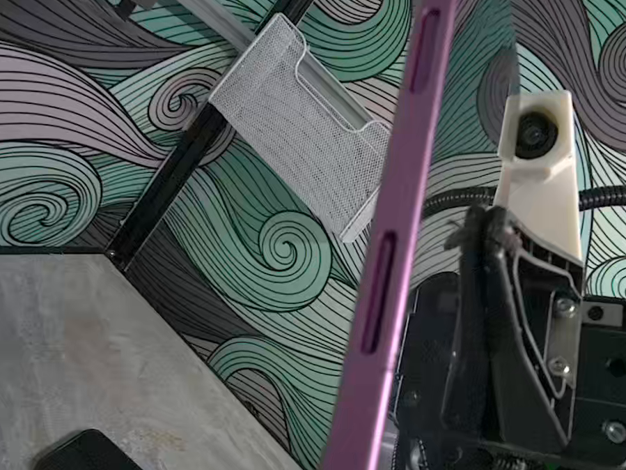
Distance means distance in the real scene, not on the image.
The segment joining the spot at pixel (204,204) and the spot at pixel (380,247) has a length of 0.788 m.
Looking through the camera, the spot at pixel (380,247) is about 0.072 m away.
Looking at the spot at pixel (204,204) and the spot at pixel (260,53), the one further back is the spot at pixel (204,204).
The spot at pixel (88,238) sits 0.831 m from the camera.
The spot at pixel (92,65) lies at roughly 0.641 m from the camera.
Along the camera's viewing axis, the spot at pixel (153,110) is 0.745 m out.
